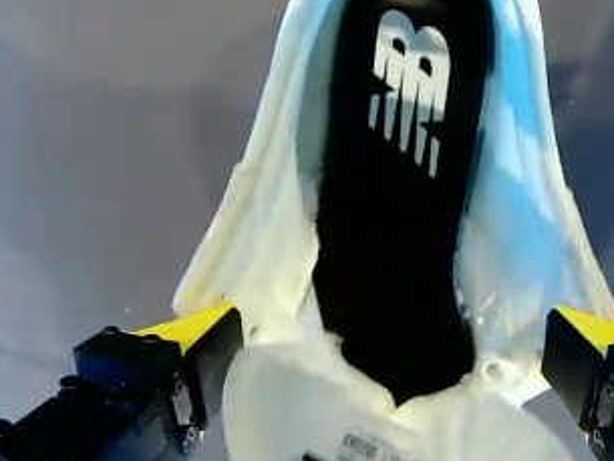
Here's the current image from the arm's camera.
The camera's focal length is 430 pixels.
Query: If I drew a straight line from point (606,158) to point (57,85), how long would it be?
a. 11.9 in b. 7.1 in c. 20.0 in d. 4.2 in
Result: a
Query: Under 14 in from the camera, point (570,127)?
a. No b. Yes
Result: b
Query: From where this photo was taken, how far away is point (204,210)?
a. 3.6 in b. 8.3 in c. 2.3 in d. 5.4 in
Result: b
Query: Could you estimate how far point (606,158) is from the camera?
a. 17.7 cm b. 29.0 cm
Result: a
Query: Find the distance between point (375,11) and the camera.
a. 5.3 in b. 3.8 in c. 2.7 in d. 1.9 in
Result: a
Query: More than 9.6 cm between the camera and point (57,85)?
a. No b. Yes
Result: b
